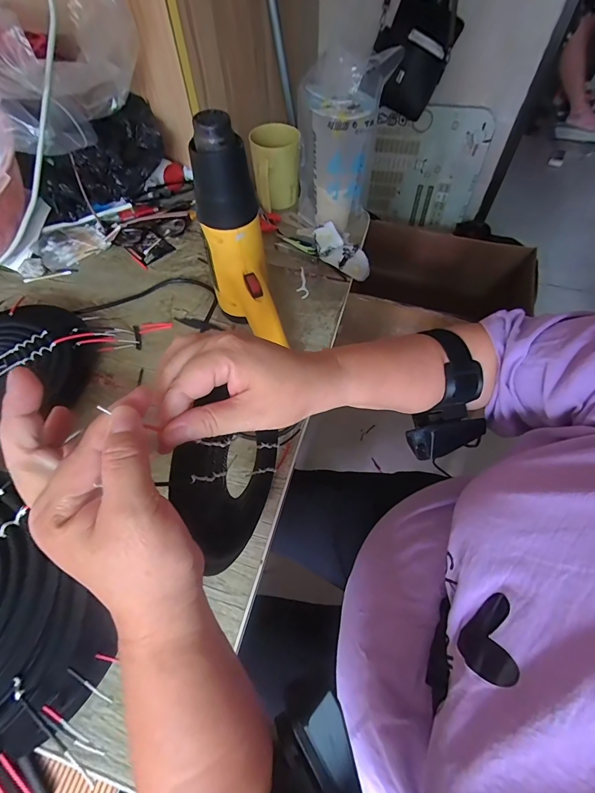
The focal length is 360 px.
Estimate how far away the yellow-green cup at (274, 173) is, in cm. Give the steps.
Opposite edges: (275, 122), (275, 212)
Actual span: about 15.6 cm
Apparent span = 212 - 122 = 90 px
Distance = focal length * actual span / apparent span = 360 * 15.6 / 90 = 62.4 cm
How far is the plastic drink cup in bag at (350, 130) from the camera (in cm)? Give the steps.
Opposite edges: (357, 54), (314, 225)
Actual span: about 26.5 cm
Apparent span = sqrt((357 - 314)^2 + (225 - 54)^2) = 176 px
Distance = focal length * actual span / apparent span = 360 * 26.5 / 176 = 54.2 cm
